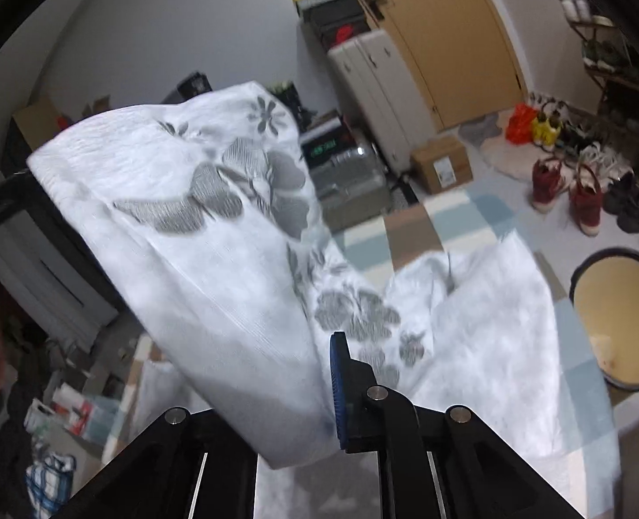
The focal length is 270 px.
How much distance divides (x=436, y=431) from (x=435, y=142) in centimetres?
121.2

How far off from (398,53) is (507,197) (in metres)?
0.70

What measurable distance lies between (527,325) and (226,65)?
1.71 m

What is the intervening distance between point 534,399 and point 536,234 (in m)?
0.80

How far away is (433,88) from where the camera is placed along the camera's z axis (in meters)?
1.26

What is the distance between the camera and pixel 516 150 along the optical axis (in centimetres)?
94.8

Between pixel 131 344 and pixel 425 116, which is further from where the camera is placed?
pixel 131 344

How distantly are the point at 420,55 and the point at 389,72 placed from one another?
1.895 ft

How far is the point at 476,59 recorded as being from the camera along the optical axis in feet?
3.56

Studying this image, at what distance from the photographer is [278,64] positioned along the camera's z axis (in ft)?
3.99

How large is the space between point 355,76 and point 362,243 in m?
0.88

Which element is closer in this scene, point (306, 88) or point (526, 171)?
point (526, 171)

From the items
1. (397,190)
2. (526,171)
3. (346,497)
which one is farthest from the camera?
(397,190)

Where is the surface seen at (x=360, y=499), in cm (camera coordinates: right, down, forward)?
(2.9, 16.5, 13.1)

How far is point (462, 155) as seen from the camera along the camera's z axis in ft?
3.02

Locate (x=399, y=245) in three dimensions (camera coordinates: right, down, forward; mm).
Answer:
(99, -17, 326)

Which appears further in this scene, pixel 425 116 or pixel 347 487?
pixel 425 116

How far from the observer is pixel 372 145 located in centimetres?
115.2

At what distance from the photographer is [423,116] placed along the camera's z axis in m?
0.98

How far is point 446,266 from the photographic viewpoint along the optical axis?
0.727 ft

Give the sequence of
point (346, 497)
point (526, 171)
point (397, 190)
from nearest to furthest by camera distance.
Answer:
point (346, 497), point (526, 171), point (397, 190)

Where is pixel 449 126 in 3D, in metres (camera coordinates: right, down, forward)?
(0.806, -0.833, 1.409)

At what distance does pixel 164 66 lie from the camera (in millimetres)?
1151
